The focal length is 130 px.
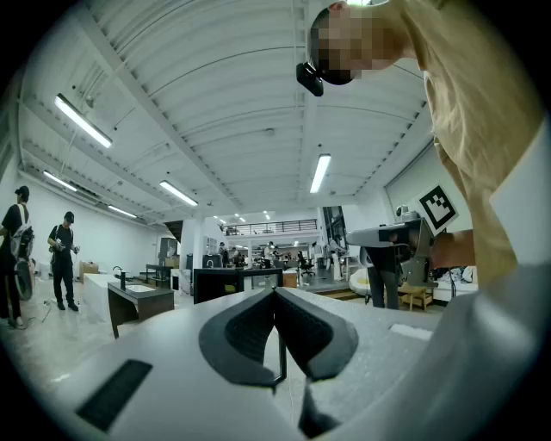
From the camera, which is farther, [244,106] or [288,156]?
[288,156]

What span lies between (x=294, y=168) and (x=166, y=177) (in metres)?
3.06

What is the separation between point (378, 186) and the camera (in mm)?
2844

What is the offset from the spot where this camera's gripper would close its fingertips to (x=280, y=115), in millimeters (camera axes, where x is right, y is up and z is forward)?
(65, 1540, 1433)

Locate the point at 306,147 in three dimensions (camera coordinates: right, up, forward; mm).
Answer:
(548, 1257, 2028)

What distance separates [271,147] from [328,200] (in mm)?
2752

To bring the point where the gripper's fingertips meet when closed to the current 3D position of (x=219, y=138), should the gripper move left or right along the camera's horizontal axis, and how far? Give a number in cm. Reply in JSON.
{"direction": "left", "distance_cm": 92.3}

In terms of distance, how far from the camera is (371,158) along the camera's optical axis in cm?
232.3

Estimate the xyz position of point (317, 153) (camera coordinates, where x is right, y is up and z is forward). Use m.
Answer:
(0.816, 1.297, 2.283)

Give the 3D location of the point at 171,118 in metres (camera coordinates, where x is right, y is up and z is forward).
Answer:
(-1.498, 1.485, 1.280)

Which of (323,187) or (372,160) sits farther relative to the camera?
(323,187)

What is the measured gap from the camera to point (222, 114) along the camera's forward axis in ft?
4.74

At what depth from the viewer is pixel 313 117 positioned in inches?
56.82

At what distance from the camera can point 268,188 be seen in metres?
3.46

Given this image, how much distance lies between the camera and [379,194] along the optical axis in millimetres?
2861

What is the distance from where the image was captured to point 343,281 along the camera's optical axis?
370.3 centimetres

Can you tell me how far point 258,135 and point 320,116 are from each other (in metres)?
1.00

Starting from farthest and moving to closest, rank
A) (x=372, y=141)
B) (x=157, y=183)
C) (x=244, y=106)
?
(x=157, y=183) > (x=372, y=141) > (x=244, y=106)

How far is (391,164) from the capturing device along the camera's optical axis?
2202mm

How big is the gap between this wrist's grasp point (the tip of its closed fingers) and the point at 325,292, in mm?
3701

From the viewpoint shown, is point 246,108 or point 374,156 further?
point 374,156

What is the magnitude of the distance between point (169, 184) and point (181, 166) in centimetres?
48.2

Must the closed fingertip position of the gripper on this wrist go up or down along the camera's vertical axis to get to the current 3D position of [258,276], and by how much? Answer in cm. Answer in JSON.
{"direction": "down", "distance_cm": 35.9}

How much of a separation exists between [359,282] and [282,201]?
3.31 meters

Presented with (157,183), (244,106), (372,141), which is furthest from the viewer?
(157,183)

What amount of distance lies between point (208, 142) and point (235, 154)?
0.53 m

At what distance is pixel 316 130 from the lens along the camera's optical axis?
5.864 feet
